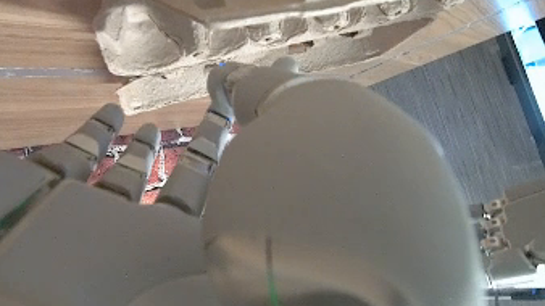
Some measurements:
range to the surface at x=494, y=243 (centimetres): 36.9
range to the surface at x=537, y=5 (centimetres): 62.2
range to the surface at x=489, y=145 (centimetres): 185.0
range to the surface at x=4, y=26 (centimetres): 19.0
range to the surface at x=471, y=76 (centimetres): 183.7
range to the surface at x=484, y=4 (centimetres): 51.1
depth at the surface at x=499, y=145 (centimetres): 184.5
